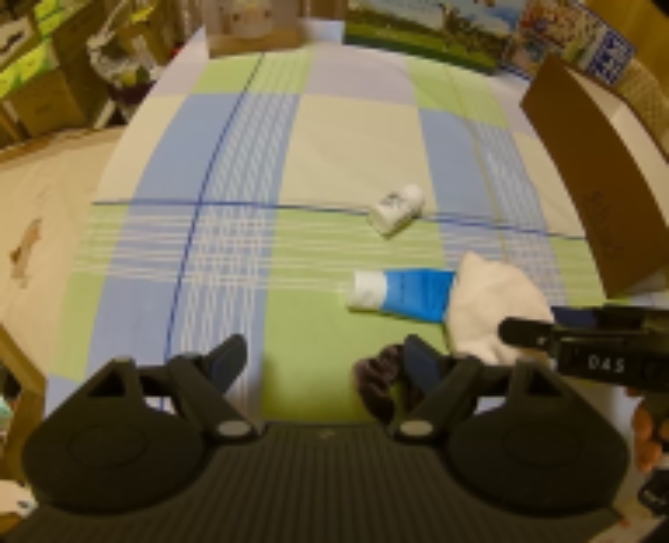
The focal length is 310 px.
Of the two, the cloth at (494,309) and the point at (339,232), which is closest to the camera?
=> The cloth at (494,309)
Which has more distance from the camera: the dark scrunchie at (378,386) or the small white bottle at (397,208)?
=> The small white bottle
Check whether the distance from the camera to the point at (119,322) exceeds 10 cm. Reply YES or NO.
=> YES
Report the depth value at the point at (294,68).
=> ~36.3 cm
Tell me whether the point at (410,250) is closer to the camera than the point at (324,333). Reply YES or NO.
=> NO
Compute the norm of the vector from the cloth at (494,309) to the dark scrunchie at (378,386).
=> ~9.9 cm
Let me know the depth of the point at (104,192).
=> ~25.7 cm
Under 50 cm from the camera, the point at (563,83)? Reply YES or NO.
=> YES
